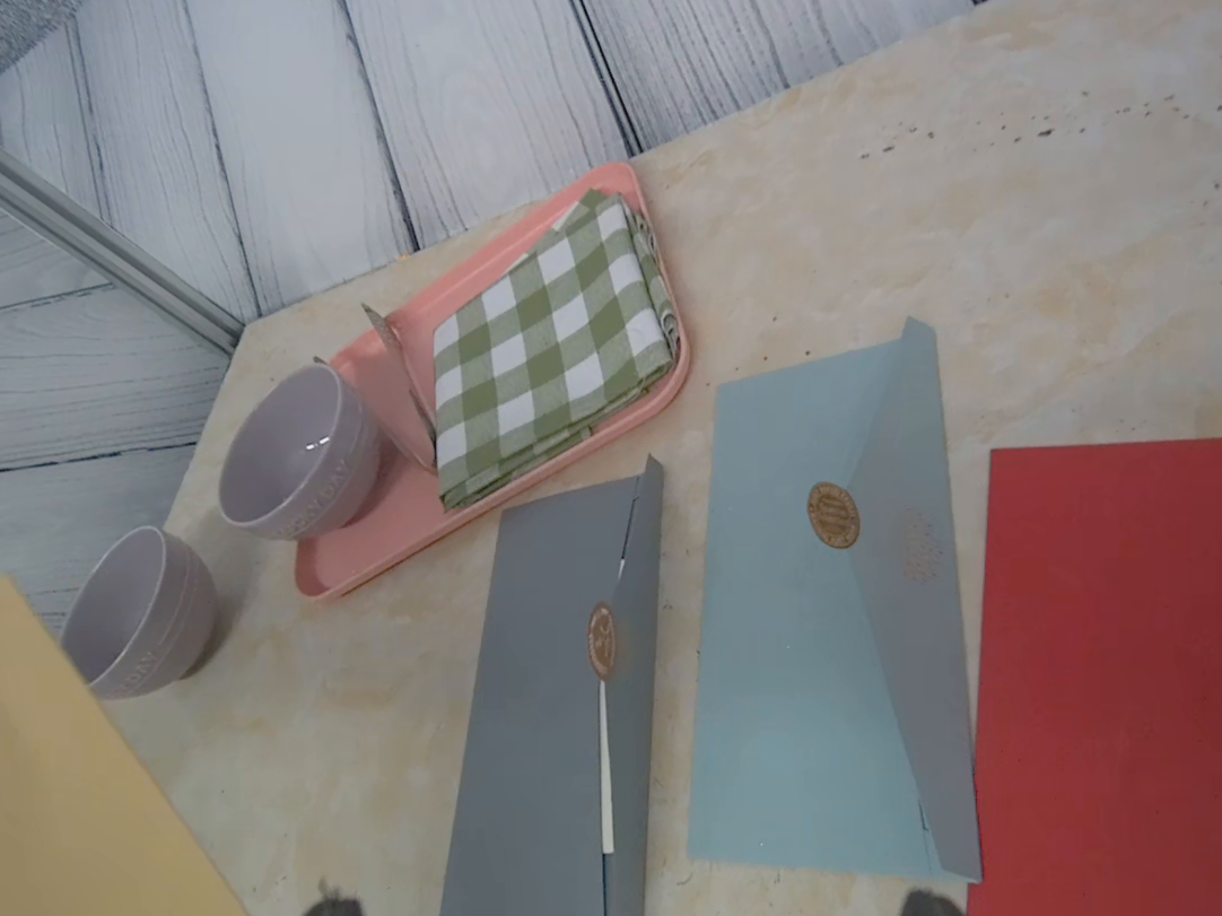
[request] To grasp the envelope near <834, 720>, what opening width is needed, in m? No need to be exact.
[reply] 0.11
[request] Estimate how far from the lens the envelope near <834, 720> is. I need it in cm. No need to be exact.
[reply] 30
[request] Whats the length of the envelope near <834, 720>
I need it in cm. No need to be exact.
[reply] 21
